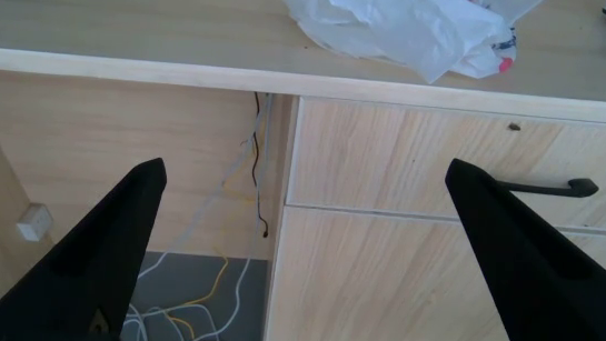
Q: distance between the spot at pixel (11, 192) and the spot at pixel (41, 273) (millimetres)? 1173 mm
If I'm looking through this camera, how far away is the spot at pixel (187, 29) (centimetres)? 33.3 cm
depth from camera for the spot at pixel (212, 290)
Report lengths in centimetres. 115.4 cm
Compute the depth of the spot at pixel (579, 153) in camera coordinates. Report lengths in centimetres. 33.6 cm
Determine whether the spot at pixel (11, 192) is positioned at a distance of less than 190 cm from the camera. yes
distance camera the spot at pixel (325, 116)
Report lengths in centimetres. 30.9 cm
